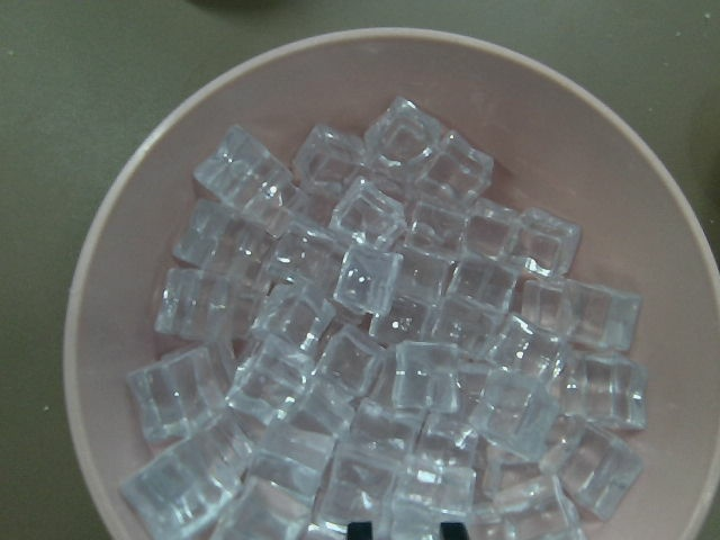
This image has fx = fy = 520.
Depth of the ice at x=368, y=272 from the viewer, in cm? 20.5 centimetres
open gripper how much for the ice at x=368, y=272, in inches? 0.9 inches
